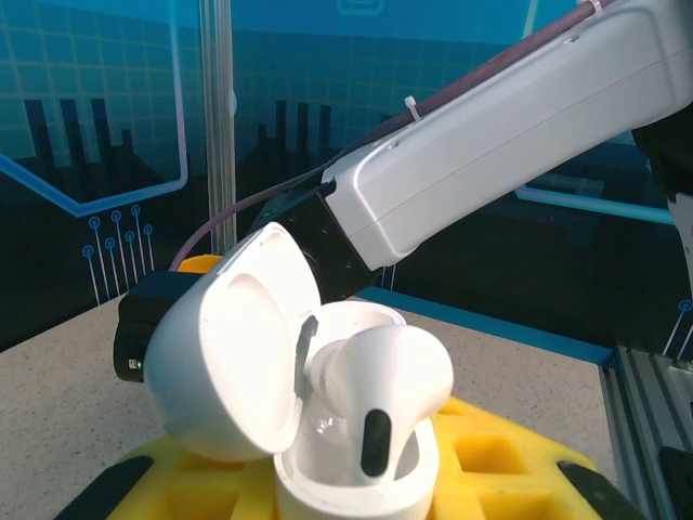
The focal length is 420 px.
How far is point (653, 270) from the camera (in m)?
0.59
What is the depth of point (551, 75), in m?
0.19
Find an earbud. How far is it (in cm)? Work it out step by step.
Pixel: (383, 379)
Endpoints: (345, 419), (452, 374)
Span in pixels = sqrt((452 - 345)^2 + (419 - 374)^2) = 116 px
Real span: about 1.6 cm
Depth = focal length * real span / span in pixels = 420 * 1.6 / 116 = 5.8 cm
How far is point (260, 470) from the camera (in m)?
0.06
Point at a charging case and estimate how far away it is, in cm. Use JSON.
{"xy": [232, 395], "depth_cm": 5.0}
